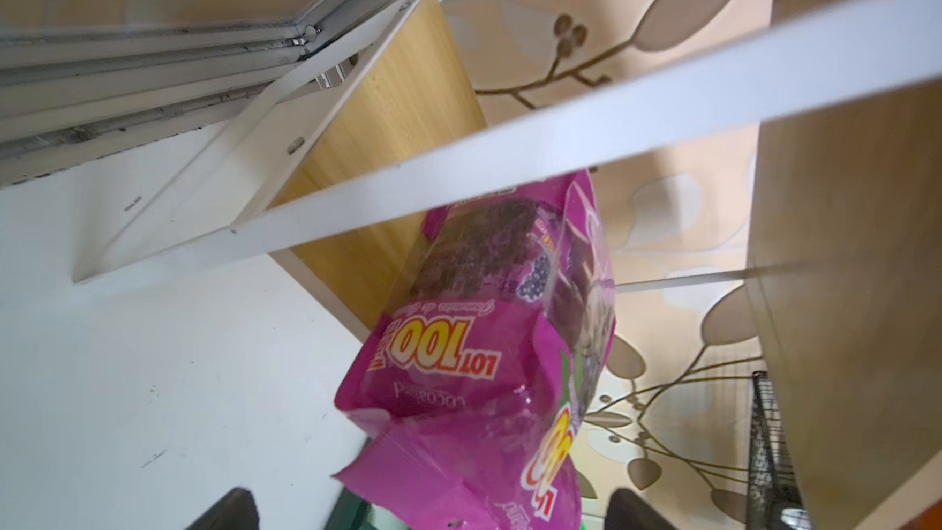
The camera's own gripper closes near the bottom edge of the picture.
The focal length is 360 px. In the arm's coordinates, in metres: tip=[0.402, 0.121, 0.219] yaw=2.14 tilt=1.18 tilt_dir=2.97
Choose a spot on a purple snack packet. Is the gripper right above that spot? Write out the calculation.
Purple snack packet: pixel (467, 389)
Going straight down, the gripper lands at: (111, 466)
Gap right in the image ≈ 0.011 m
Gap up in the image ≈ 0.030 m
Image right, in the arm's axes = (cos(yaw), sin(yaw)) = (cos(2.14), sin(2.14)) = (-0.539, 0.842)
Image up, in the arm's axes = (-sin(yaw), cos(yaw)) = (-0.842, -0.539)
Move = gap right × image right + gap up × image up = 0.011 × (-0.539, 0.842) + 0.030 × (-0.842, -0.539) = (-0.031, -0.007) m
Target = tip + move = (0.402, 0.121) + (-0.031, -0.007) = (0.371, 0.114) m
Distance to move = √((-0.031)² + (-0.007)²) = 0.032 m
Lined up (within 0.02 m)? 0.032 ≥ 0.02, so no
